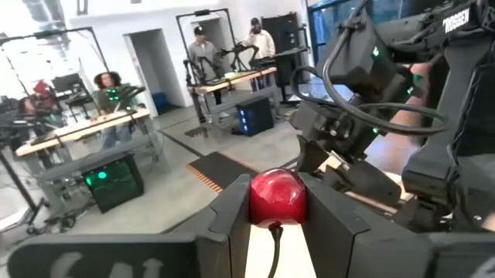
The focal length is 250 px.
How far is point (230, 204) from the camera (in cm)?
7.6
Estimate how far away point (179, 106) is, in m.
5.640
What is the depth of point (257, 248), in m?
0.563
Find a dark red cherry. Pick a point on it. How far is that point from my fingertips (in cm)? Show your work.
Where the fingertips would meet: pixel (273, 185), depth ≈ 11.0 cm
Dark red cherry: pixel (276, 196), depth ≈ 8.7 cm
Forward = object depth - fingertip depth = 8.7 - 11.0 = -2.3 cm
Right of the fingertips ≈ -0.1 cm
Down from the fingertips ≈ 0.0 cm
Straight-line distance = √(forward² + right² + down²) = √((-2.3)² + (-0.1)² + 0.0²) = 2.3 cm
